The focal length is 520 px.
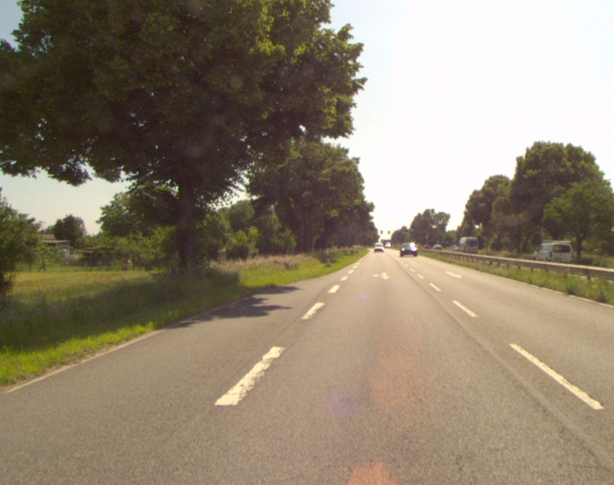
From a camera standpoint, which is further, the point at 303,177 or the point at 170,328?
the point at 303,177

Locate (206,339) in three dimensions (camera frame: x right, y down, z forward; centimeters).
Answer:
(-173, 178, 979)

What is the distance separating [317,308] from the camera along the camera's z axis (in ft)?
44.9

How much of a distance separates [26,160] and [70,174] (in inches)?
198

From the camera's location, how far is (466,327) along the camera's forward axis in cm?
960

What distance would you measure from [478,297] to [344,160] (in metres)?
36.0

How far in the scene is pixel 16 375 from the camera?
765 centimetres

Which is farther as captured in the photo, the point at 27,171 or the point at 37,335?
the point at 27,171

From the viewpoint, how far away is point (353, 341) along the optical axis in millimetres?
8896

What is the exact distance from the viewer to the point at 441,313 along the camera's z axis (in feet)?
38.3

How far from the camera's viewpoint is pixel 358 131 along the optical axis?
2261 centimetres

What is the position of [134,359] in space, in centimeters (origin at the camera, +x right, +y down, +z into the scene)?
(-255, 180, 840)

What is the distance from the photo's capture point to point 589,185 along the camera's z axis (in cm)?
5274

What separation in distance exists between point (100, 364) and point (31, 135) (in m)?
10.9

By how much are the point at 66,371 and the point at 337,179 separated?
38909 millimetres

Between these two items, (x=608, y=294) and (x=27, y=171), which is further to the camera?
(x=27, y=171)

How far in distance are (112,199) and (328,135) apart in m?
62.8

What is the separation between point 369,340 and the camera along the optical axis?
886cm

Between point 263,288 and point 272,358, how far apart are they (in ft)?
41.3

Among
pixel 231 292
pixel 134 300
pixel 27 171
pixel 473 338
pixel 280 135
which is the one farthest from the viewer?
pixel 280 135

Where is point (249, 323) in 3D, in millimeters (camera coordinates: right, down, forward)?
(-1140, 1768, 11592)

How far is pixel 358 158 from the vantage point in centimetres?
4724

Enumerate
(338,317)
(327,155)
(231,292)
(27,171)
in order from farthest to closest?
1. (327,155)
2. (231,292)
3. (27,171)
4. (338,317)
